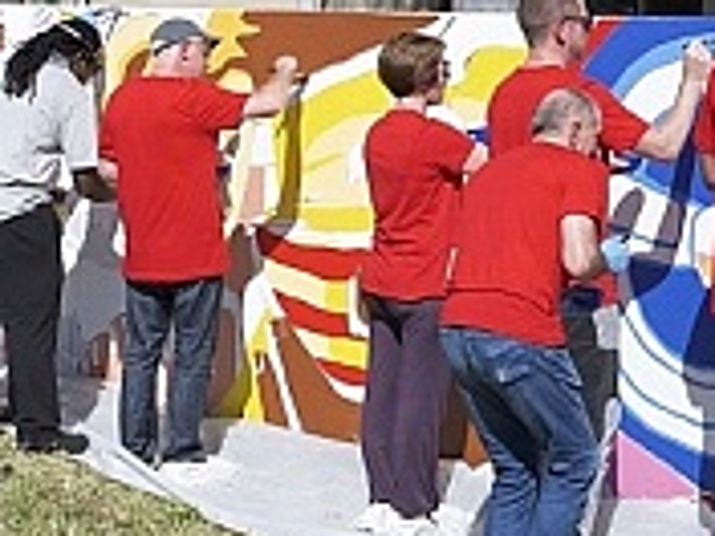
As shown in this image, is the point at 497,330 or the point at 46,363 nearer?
the point at 497,330

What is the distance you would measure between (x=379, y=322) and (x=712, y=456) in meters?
1.14

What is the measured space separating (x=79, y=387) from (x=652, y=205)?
3.46 m

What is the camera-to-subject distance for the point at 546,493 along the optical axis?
24.4ft

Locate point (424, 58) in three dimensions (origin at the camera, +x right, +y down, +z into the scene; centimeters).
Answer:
(20, -63, 866)

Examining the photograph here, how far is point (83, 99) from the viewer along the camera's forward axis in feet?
33.9

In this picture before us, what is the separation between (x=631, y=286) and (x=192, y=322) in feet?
5.49

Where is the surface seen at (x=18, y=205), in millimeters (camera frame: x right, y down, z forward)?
(-1186, -221, 10282)

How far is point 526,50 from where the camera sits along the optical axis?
381 inches

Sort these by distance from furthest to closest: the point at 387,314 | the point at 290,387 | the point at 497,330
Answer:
the point at 290,387 > the point at 387,314 > the point at 497,330

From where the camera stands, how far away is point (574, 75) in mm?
8508

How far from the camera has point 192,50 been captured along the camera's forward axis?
33.0ft

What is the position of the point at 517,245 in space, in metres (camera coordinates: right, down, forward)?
(0.41, -0.06, 7.44)

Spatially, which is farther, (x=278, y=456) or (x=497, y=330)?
(x=278, y=456)

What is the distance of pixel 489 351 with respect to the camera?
7.40m

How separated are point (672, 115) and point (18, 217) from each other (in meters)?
2.83

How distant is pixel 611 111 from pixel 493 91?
1.14 meters

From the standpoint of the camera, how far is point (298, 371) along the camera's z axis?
10.9 meters

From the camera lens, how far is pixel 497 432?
24.8 feet

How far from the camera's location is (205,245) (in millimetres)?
10010

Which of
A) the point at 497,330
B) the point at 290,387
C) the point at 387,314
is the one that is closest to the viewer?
the point at 497,330

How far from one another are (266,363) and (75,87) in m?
1.42
